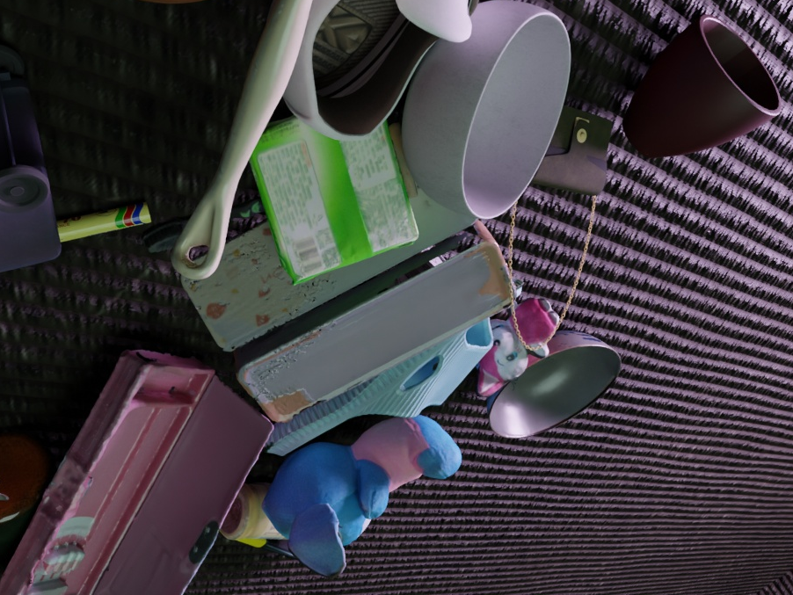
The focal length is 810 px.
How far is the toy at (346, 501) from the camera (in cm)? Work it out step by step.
Edge pixels: (290, 551), (439, 423)
Actual span across the view ~ 18.0 cm
Span in pixels = sqrt((439 - 290)**2 + (551 - 423)**2) = 196 px
Distance = focal length * actual span / span in pixels = 810 * 18.0 / 196 = 74.4 cm
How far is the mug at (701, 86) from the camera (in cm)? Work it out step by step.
Edge pixels: (630, 143), (753, 51)
Actual span across the view ~ 11.4 cm
Span in pixels = sqrt((753 - 630)**2 + (143 - 51)**2) = 154 px
Distance = focal length * actual span / span in pixels = 810 * 11.4 / 154 = 60.0 cm
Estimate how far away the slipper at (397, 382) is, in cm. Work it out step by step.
Edge pixels: (267, 453), (494, 338)
Actual span across the view ~ 22.2 cm
Span in pixels = sqrt((494 - 267)**2 + (453 - 338)**2) = 254 px
Distance = focal length * actual span / span in pixels = 810 * 22.2 / 254 = 70.8 cm
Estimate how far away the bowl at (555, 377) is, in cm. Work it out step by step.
Edge pixels: (502, 436), (601, 340)
Actual span across the view ~ 14.1 cm
Span in pixels = sqrt((601 - 502)**2 + (436 - 340)**2) = 138 px
Distance = focal length * actual span / span in pixels = 810 * 14.1 / 138 = 82.8 cm
